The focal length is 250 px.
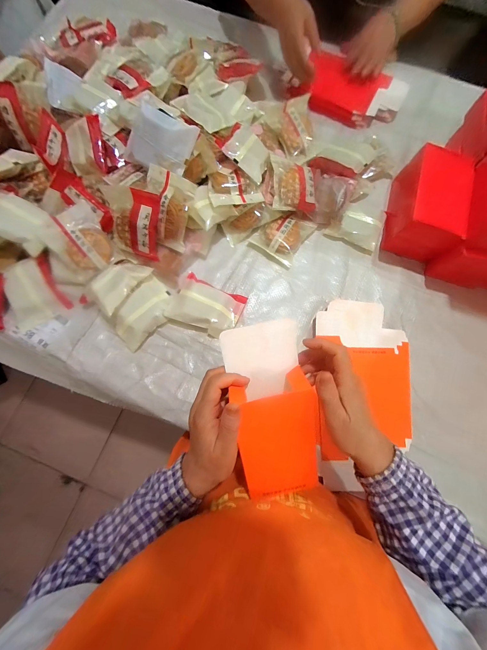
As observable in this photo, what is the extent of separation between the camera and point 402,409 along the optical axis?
433 millimetres

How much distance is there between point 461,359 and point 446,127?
50.1cm

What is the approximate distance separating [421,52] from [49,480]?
2.668 meters

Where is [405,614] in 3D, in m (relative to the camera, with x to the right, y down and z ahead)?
(0.112, 0.200, 0.175)

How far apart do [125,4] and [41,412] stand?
4.571 feet

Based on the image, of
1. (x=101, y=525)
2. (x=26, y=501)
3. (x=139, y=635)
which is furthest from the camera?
(x=26, y=501)

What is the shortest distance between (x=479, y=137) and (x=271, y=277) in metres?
0.448

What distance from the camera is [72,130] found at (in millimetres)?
455

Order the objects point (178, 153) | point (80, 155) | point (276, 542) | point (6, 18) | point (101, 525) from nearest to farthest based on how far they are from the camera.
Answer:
point (276, 542), point (101, 525), point (178, 153), point (80, 155), point (6, 18)

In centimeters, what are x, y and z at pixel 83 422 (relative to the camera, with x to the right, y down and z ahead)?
(-76.8, 47.1, 121.6)

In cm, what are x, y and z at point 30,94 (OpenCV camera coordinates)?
(-35.9, -38.9, 42.6)

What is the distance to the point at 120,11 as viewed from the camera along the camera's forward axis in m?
0.607

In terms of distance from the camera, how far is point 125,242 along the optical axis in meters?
0.452

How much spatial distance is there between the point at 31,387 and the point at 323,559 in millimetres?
1268

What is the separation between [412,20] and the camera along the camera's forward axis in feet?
1.769

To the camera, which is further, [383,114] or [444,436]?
[383,114]

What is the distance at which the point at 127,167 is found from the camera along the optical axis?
0.457 meters

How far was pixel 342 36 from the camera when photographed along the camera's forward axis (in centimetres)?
58.1

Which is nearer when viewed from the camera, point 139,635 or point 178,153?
point 139,635

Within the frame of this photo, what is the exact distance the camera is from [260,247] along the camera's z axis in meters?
0.494

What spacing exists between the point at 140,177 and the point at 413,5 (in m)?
0.667

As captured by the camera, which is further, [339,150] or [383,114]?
[383,114]

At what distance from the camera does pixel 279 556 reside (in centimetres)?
19.7
